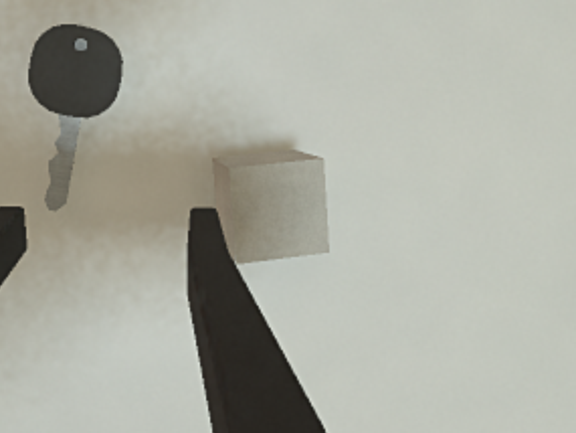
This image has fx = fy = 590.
Question: Which of the spot at pixel (546, 217) and the key at (71, 92) is at the front, depth-wise?
Answer: The key at (71, 92)

Question: What depth does the camera see the cube at (271, 205) at?
Answer: About 0.171 m

Question: From the camera's point of view, is the spot at pixel (172, 162) more than 0.32 m away? Write 1 for yes and 0 for no.
Answer: 0

Question: Now find how far the key at (71, 92) is from the spot at pixel (172, 162).
Answer: About 0.039 m

